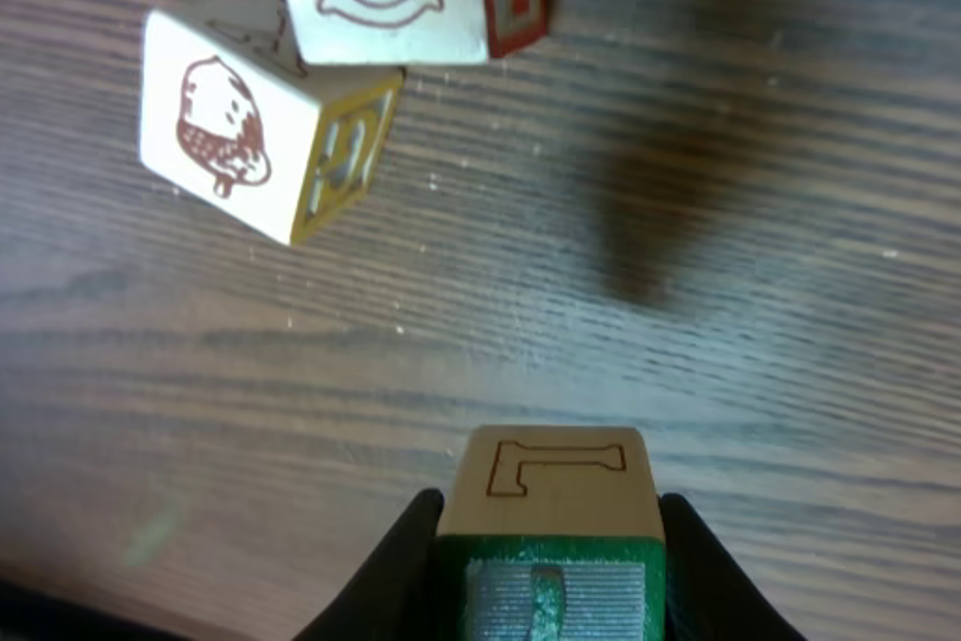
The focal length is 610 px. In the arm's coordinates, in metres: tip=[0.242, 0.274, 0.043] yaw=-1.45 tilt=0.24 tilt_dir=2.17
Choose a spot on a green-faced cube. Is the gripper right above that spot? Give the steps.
Green-faced cube: pixel (548, 475)
Going straight down, the gripper lands at: (618, 341)
Offset right in the picture ≈ -0.003 m
Offset up in the picture ≈ 0.009 m, after correcting for the viewing angle (in raw pixels, the point is below the landing spot)
Picture right, in the arm's axes = (cos(yaw), sin(yaw)) = (cos(-1.45), sin(-1.45)) = (0.121, -0.993)
Picture up, in the arm's axes = (-sin(yaw), cos(yaw)) = (0.993, 0.121)
Move = offset right × picture right + offset up × picture up = -0.003 × (0.121, -0.993) + 0.009 × (0.993, 0.121) = (0.009, 0.004) m
New position = tip + move = (0.242, 0.274) + (0.009, 0.004) = (0.251, 0.278) m
Length of the move = √(0.009² + 0.004²) = 0.010 m
Lined up (within 0.02 m)? 0.010 < 0.02, so yes
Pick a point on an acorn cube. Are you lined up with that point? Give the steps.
Acorn cube: pixel (240, 128)
Going straight down, the gripper lands at: (618, 341)
Offset right in the picture ≈ -0.060 m
Offset up in the picture ≈ 0.053 m
Picture right, in the arm's axes = (cos(yaw), sin(yaw)) = (cos(-1.45), sin(-1.45)) = (0.121, -0.993)
Picture up, in the arm's axes = (-sin(yaw), cos(yaw)) = (0.993, 0.121)
Move = offset right × picture right + offset up × picture up = -0.060 × (0.121, -0.993) + 0.053 × (0.993, 0.121) = (0.045, 0.066) m
New position = tip + move = (0.242, 0.274) + (0.045, 0.066) = (0.287, 0.340) m
Length of the move = √(0.045² + 0.066²) = 0.080 m
Lined up (within 0.02 m)? 0.080 ≥ 0.02, so no
